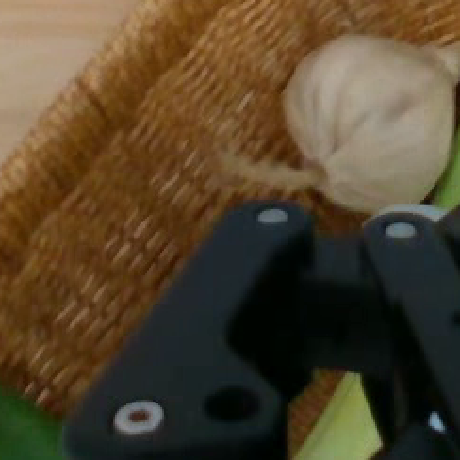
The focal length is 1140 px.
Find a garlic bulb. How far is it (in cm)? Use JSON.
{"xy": [368, 100], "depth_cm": 30.2}
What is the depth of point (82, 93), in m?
0.288
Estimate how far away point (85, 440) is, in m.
0.108
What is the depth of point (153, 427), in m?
0.109
